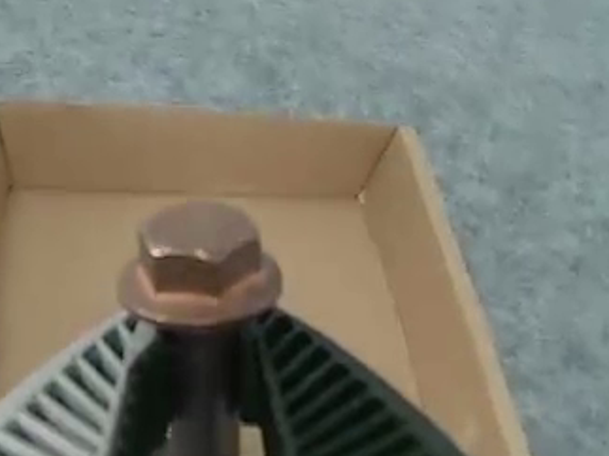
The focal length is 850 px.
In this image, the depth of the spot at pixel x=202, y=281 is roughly 10.5 centimeters.
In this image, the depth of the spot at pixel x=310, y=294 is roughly 31.3 centimeters.
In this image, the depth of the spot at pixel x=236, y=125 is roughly 31.9 centimeters.
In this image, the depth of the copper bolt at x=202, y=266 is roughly 10.4 centimeters.
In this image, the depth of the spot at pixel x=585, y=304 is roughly 33.0 centimeters.
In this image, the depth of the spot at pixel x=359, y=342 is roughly 30.3 centimeters.
